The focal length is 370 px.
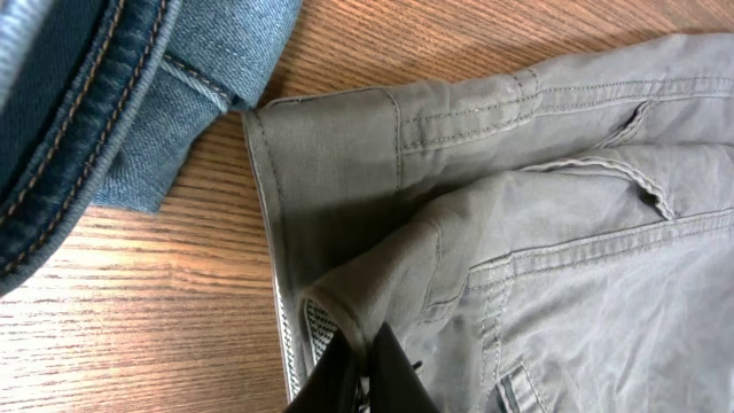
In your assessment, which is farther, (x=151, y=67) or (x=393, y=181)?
(x=393, y=181)

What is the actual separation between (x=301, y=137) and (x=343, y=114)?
1.5cm

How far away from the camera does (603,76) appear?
16.1cm

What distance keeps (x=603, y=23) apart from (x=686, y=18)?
6.3 centimetres

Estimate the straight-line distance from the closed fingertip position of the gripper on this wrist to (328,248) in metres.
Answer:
0.039

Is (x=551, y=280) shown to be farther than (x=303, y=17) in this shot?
Yes

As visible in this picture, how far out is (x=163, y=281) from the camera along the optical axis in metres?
0.108

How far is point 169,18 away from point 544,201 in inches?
6.12

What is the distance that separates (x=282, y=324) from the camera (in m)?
0.128

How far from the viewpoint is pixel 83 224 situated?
95 millimetres

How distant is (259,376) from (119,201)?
0.273 feet

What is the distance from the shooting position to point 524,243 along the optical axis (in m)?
0.170

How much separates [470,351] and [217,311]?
114mm

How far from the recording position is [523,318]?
18.4 cm

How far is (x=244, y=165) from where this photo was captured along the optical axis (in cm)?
10.9

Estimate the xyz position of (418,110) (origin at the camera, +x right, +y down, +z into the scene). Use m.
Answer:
(0.017, -0.033, 0.126)

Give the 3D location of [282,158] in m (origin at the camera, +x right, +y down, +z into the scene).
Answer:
(-0.025, -0.015, 0.111)

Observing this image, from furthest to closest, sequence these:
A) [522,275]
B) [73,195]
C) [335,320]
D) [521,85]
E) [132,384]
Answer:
[522,275]
[521,85]
[132,384]
[335,320]
[73,195]

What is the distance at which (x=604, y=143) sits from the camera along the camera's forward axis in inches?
7.03

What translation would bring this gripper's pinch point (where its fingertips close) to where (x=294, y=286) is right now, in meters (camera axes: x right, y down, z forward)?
(-0.023, -0.008, 0.028)

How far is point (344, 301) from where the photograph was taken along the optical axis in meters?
0.087

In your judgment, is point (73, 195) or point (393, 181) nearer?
point (73, 195)

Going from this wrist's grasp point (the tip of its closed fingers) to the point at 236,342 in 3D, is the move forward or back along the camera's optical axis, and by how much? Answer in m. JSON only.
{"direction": "forward", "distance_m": 0.029}

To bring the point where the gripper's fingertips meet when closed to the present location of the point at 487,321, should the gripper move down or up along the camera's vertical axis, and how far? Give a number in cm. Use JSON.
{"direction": "down", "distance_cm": 1.9}

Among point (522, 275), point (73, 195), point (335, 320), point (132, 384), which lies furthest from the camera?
point (522, 275)

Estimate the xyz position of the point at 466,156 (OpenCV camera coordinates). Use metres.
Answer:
(0.037, -0.019, 0.141)
